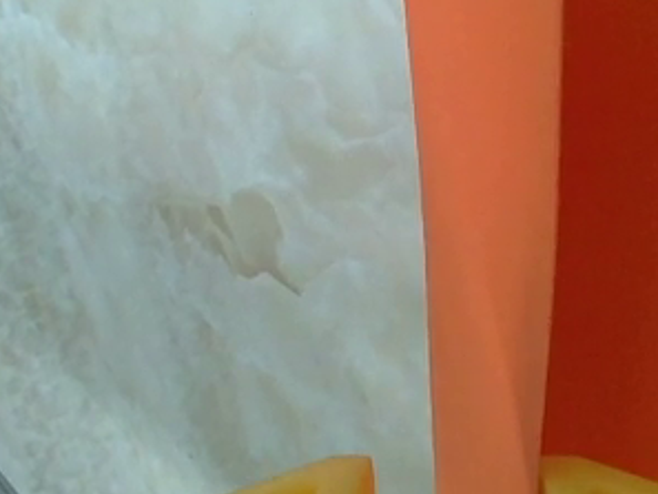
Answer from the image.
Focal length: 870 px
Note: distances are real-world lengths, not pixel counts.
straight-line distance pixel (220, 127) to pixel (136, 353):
14 cm.
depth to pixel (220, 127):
23 cm.
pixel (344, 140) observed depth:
19 cm.
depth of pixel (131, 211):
30 cm.
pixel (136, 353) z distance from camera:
35 cm.
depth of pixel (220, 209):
25 cm.
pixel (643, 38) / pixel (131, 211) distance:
22 cm.
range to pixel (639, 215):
13 cm.
